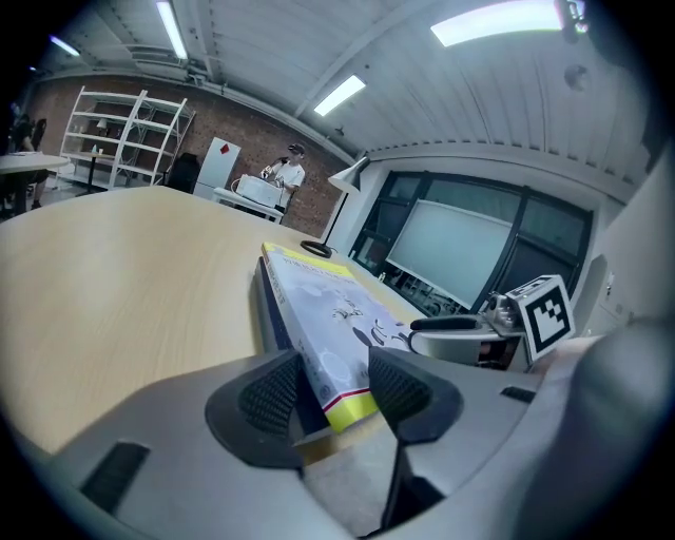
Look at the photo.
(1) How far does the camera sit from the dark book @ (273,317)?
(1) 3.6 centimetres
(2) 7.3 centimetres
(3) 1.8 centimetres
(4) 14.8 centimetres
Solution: 4
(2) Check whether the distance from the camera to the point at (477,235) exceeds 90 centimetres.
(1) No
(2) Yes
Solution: 2
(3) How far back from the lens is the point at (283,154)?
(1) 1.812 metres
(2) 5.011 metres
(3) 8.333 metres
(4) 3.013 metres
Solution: 4
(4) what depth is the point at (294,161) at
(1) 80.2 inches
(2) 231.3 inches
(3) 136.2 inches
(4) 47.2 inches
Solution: 1
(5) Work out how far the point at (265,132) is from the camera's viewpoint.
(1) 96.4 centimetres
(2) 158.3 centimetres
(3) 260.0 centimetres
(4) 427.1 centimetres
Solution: 3
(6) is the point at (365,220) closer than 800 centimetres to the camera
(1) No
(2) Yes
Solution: 2
